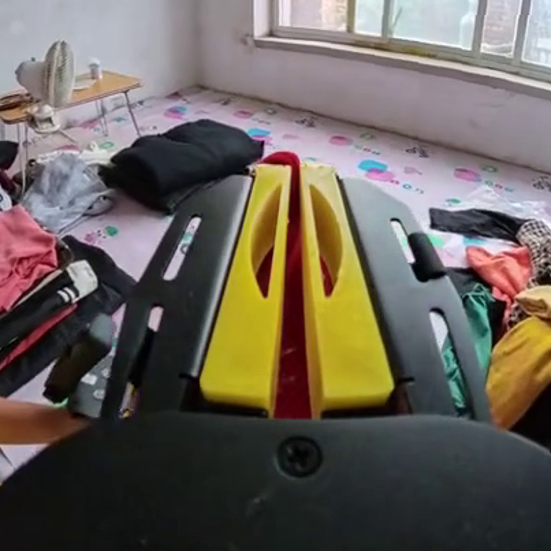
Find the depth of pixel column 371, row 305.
Its depth is about 78 millimetres.
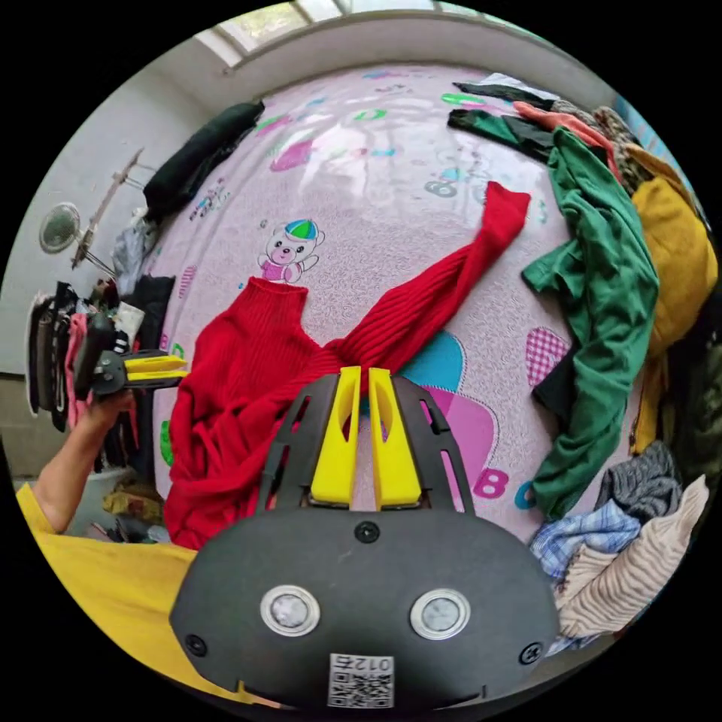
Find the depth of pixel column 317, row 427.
Its depth is about 79 millimetres.
